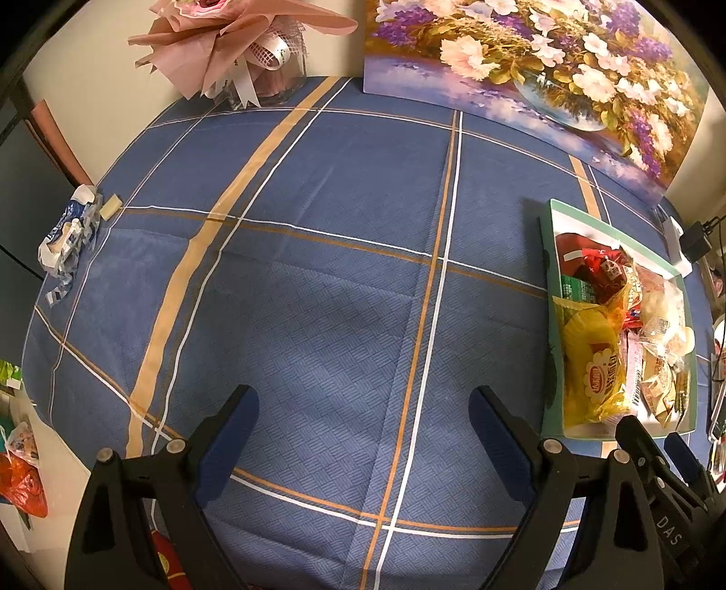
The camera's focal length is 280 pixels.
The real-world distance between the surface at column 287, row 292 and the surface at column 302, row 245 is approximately 4.6 cm.
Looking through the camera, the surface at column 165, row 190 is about 27.9 cm away.
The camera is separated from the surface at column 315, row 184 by 26.5 cm.
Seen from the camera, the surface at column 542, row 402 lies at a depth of 18.2 cm.
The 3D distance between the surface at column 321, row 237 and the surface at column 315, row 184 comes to 7.1 cm.
